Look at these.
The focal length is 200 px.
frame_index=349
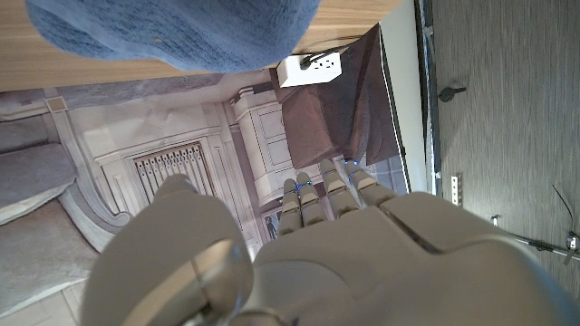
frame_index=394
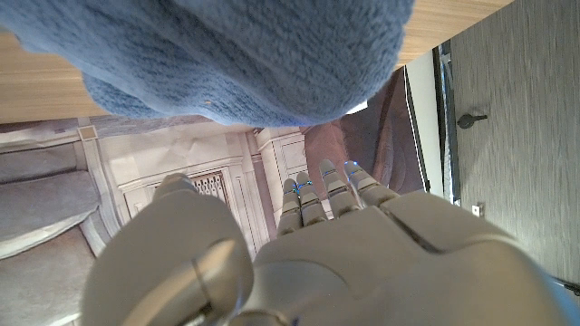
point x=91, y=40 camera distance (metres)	0.089
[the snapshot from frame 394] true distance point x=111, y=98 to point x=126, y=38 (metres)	0.059
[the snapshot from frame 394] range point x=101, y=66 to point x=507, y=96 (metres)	1.822
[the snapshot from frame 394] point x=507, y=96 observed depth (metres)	1.203
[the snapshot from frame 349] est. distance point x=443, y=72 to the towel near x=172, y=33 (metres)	1.854
